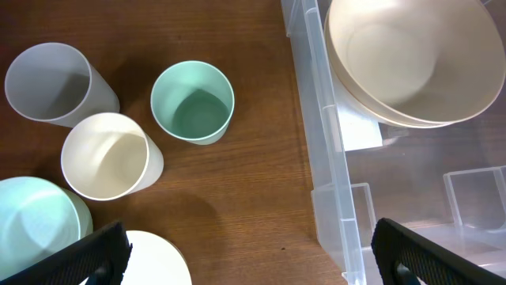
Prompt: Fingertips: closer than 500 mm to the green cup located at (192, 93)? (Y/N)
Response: Y

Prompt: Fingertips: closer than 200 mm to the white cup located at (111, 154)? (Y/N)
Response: N

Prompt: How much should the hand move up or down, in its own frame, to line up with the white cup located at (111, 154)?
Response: 67 mm down

